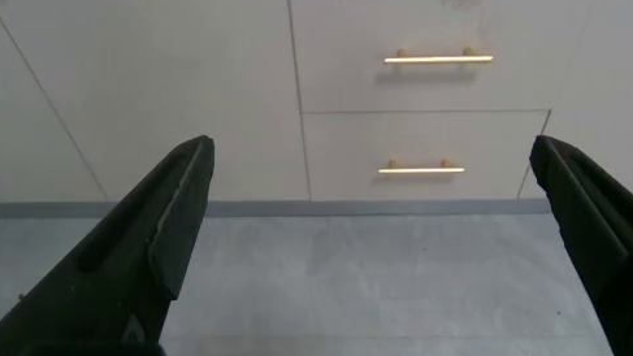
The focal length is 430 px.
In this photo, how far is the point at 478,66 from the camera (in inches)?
22.88

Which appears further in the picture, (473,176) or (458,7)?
(473,176)

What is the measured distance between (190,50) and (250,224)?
37.4 centimetres

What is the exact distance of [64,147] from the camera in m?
0.73

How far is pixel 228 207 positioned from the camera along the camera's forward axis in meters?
0.84

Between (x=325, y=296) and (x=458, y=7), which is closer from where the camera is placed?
(x=458, y=7)

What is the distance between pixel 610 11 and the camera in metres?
0.51

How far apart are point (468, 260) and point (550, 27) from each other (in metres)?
0.42

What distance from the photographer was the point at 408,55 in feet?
1.88

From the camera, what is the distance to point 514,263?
749 millimetres

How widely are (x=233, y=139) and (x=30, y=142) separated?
33.8 centimetres

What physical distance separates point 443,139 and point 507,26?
0.680 feet

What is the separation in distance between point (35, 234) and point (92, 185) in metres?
0.19

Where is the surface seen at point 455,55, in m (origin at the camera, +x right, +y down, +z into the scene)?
(0.193, -0.171, 0.568)

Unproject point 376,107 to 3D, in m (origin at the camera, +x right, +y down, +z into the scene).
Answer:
(0.092, -0.109, 0.640)

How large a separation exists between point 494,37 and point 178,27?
0.42 meters

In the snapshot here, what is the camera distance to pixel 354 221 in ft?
2.71

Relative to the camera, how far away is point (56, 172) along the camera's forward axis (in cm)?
77.9

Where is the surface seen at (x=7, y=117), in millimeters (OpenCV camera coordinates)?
(-484, -96, 688)

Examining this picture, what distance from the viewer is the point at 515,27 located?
1.756 feet
